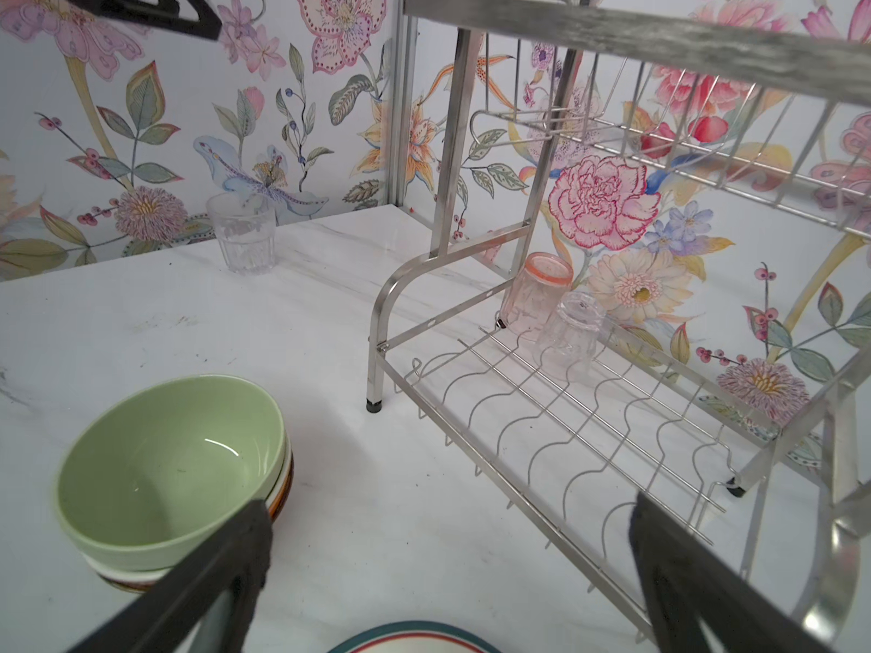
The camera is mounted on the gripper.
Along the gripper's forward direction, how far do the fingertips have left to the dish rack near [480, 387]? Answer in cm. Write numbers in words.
Twenty-nine centimetres

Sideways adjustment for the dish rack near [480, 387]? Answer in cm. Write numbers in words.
Right four centimetres

